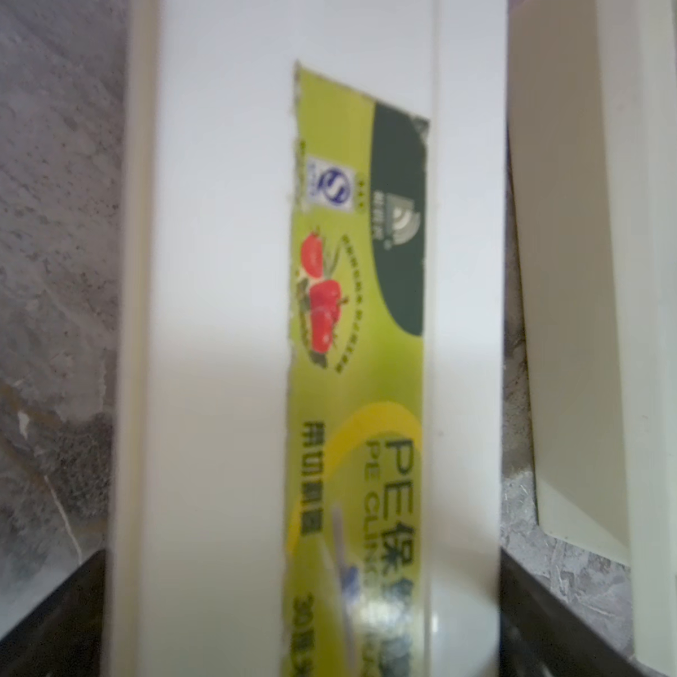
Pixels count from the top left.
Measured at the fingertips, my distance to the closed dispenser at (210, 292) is 6.9 centimetres.
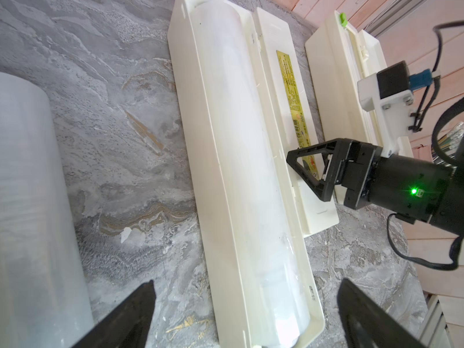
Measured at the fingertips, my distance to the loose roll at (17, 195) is 13.8 centimetres.
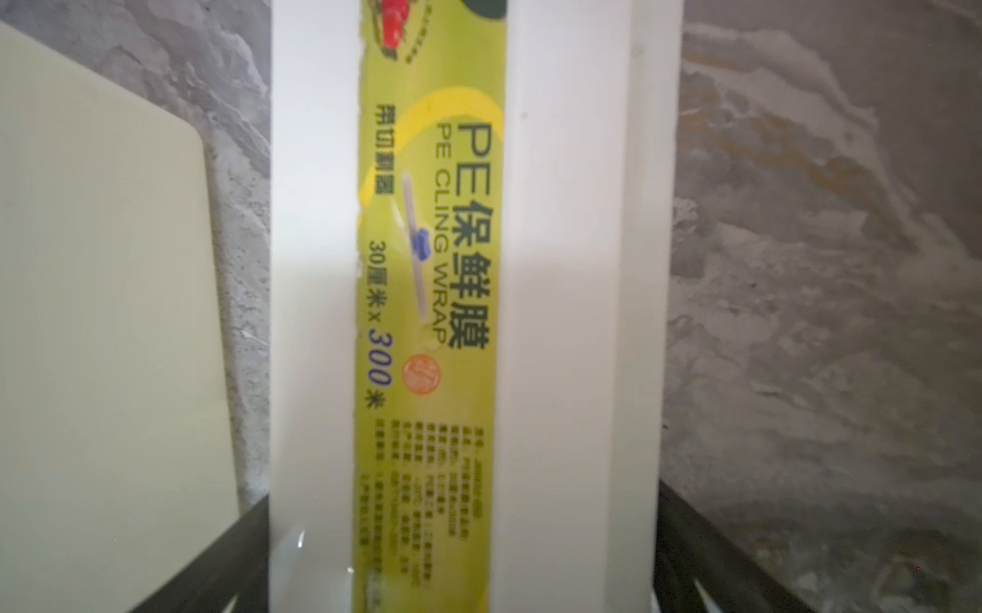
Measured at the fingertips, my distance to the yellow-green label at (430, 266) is 6.5 centimetres.
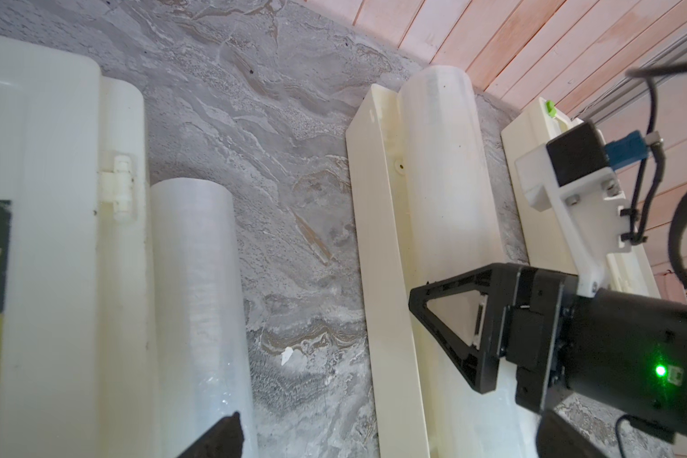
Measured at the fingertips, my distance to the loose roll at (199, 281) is 13.8 centimetres.
